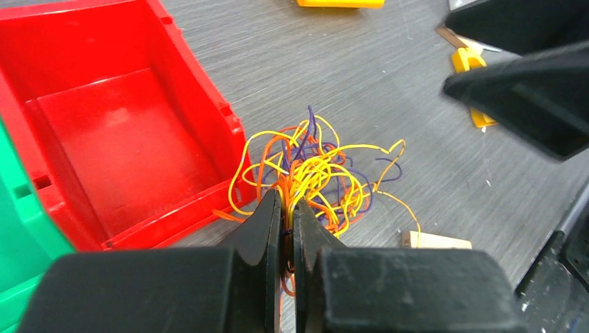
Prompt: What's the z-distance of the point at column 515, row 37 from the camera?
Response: The camera is 22.8 cm from the point at column 515, row 37.

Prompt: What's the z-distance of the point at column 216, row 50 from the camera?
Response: The camera is 32.7 cm from the point at column 216, row 50.

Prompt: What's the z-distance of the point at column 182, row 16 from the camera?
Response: The camera is 33.0 cm from the point at column 182, row 16.

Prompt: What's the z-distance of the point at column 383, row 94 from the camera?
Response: The camera is 37.8 cm from the point at column 383, row 94.

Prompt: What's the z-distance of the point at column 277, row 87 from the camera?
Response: The camera is 33.2 cm from the point at column 277, row 87.

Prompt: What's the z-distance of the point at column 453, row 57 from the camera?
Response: The camera is 45.3 cm from the point at column 453, row 57.

